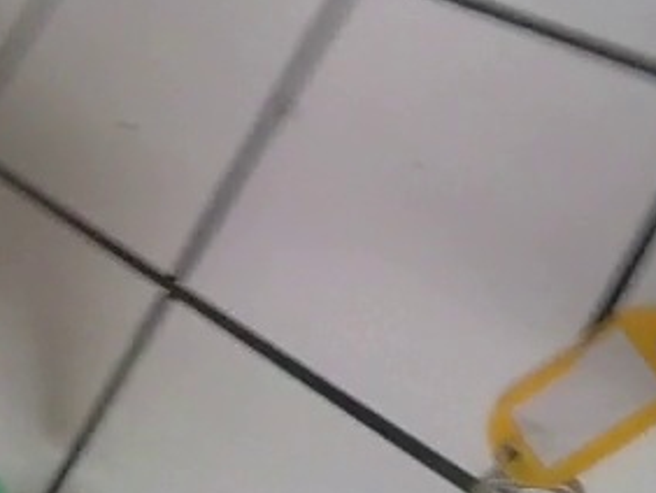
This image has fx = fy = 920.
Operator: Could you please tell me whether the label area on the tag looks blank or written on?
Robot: It looks blank.
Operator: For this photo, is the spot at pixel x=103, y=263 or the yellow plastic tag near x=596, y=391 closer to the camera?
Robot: the yellow plastic tag near x=596, y=391
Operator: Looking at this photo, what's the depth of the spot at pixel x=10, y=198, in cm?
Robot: 27.3cm
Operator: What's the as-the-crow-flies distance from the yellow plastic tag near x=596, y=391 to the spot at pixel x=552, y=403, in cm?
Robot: 0.9cm
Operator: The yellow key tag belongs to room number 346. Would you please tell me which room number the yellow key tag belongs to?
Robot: Room 346
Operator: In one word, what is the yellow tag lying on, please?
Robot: Tiles
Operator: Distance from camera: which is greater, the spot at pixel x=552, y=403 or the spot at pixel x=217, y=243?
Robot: the spot at pixel x=217, y=243
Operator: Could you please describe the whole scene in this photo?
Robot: The photo looks closely at a surface of pale, whitish tiles separated by dark grout lines. At the lower right is a yellow plastic key tag with a pale label and a bit of metal ring at its end. The image is somewhat blurry, and a small patch of green shows at the bottom left corner.
